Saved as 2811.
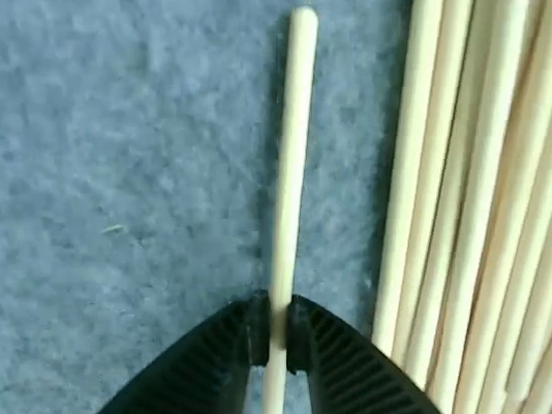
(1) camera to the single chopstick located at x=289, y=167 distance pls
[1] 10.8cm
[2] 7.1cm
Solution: [1]
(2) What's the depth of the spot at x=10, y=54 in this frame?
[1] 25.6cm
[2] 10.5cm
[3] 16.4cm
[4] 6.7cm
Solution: [2]
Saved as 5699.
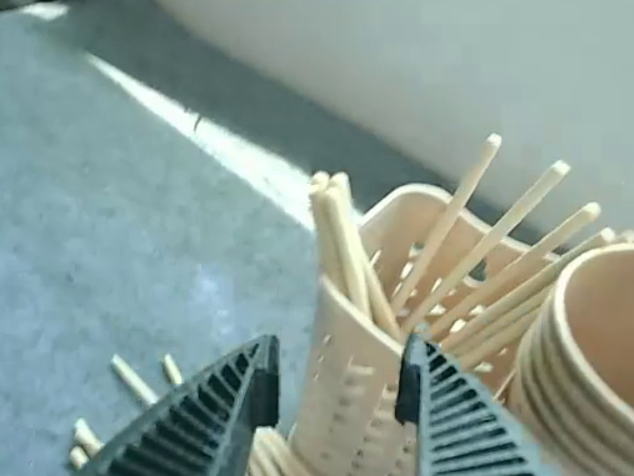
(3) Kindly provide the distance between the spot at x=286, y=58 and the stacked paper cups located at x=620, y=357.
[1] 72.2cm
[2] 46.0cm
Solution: [2]
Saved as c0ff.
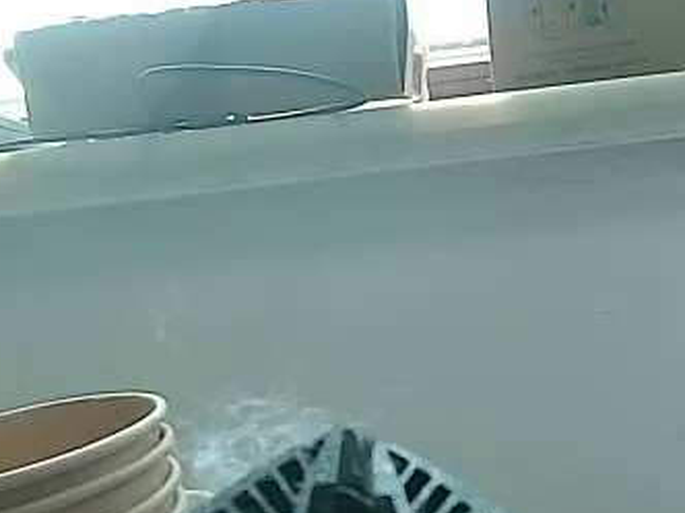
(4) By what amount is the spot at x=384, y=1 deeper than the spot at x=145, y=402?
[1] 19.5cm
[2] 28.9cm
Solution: [1]
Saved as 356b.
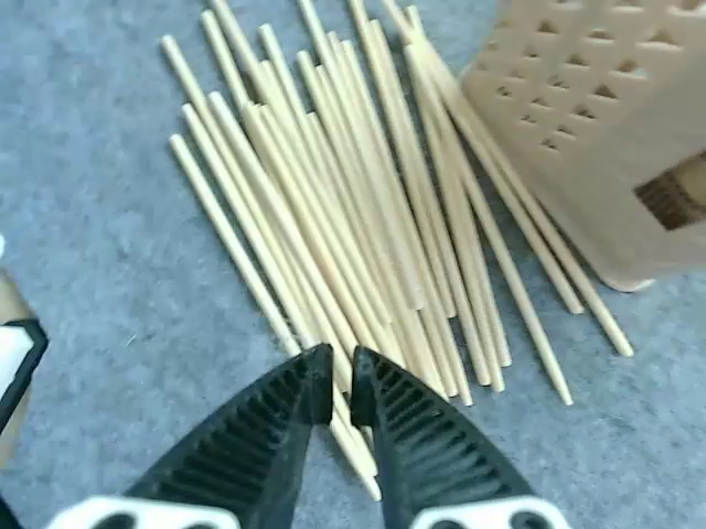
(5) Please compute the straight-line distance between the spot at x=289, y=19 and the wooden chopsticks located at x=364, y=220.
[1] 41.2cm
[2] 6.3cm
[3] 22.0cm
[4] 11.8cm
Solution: [4]
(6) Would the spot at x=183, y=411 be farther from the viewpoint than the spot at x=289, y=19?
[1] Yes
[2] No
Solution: [2]
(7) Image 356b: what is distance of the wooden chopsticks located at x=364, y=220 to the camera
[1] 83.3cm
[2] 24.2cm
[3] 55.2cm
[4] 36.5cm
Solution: [2]
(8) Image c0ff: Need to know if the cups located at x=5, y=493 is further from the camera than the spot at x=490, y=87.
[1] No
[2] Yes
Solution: [1]
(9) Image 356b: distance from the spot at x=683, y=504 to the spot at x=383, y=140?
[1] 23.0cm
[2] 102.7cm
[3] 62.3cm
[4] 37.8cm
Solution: [1]
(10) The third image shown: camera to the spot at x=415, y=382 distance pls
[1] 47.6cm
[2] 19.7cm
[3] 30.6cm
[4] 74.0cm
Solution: [1]
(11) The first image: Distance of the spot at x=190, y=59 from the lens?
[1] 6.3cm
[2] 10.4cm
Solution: [2]
